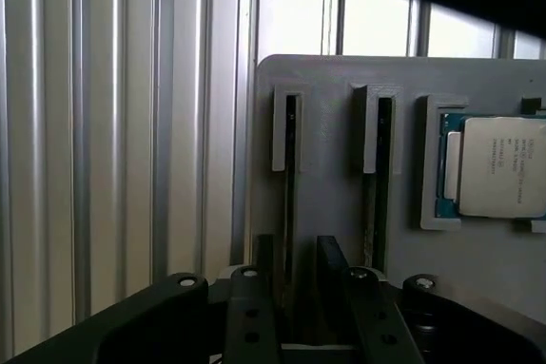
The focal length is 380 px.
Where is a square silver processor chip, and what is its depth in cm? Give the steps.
Position in the image: (507, 151)
Edge pixels: (503, 217), (509, 117)
Apparent size = √((509 - 503)² + (217 - 117)²) = 100 px
Actual size ≈ 4.2 cm
Depth = focal length · actual size / apparent size = 380 · 4.2 / 100 = 16.0 cm
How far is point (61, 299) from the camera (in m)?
0.187
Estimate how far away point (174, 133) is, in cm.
18.1
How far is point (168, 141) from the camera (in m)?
0.182
